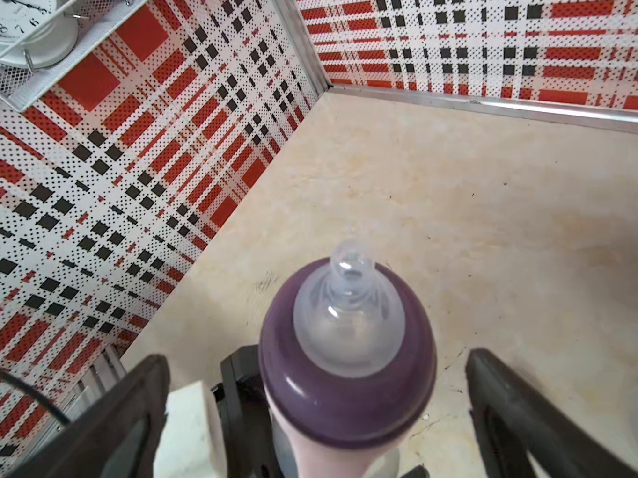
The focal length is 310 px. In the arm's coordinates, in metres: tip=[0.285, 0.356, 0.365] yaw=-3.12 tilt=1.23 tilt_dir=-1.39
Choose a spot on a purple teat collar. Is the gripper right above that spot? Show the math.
Purple teat collar: pixel (348, 390)
Going straight down, the gripper lands at: (446, 468)
Error right in the image ~ 0.009 m, after correcting for the viewing angle (in raw pixels, the point is left of the landing spot)
Error up in the image ~ -0.002 m
Image right, in the arm's axes = (cos(yaw), sin(yaw)) = (cos(-3.12), sin(-3.12)) = (-1.000, -0.022)
Image up, in the arm's axes = (-sin(yaw), cos(yaw)) = (0.022, -1.000)
Move = error right * image right + error up * image up = 0.009 * (-1.000, -0.022) + (-0.002) * (0.022, -1.000) = (-0.009, 0.002) m
Goal = tip + move = (0.285, 0.356) + (-0.009, 0.002) = (0.276, 0.358) m
Distance to move = sqrt((-0.009)**2 + 0.002**2) = 0.009 m
Lined up (within 0.02 m)? 0.009 < 0.02, so yes
